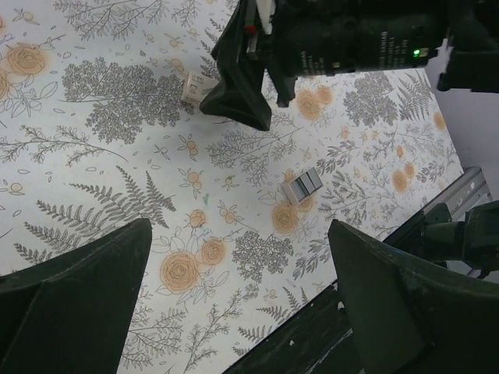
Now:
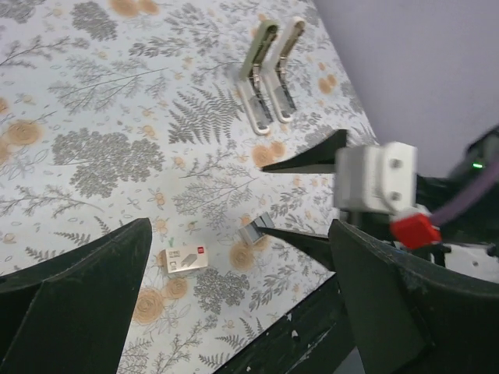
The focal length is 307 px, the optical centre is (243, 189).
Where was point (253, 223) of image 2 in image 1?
[299, 180]
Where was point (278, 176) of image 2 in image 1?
[325, 127]
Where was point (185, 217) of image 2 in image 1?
[221, 171]
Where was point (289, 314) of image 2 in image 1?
[335, 284]
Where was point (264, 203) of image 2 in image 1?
[310, 158]
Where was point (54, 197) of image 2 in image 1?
[67, 141]
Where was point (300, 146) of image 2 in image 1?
[349, 93]
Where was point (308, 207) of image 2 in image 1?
[357, 164]
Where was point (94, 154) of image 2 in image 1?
[114, 91]
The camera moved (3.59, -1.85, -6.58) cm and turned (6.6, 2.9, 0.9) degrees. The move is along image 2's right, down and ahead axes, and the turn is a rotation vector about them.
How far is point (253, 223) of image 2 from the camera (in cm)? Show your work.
Same point in image 1: (299, 180)
Lens distortion: small
With the camera's turn undone = (299, 180) rotated by (-6.6, -2.9, -0.9) degrees = (283, 215)
Shift in x = 283 - 253 = 30 px
Pixels from centre = 283 - 243 = 40 px
Depth = (focal length × move right - pixels from centre × move ahead) / shift = (307 × 3.59 - 40 × (-6.58)) / 30 = (1102.13 - (-263.2)) / 30 = 1365.33 / 30 = 45.5 cm
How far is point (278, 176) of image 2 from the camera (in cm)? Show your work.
Same point in image 1: (325, 127)
Lens distortion: small
With the camera's turn undone = (325, 127) rotated by (-6.6, -2.9, -0.9) degrees = (307, 163)
Shift in x = 307 - 278 = 29 px
Pixels from centre = 307 - 243 = 64 px
Depth = (focal length × move right - pixels from centre × move ahead) / shift = (307 × 3.59 - 64 × (-6.58)) / 29 = (1102.13 - (-421.12)) / 29 = 1523.25 / 29 = 52.5 cm
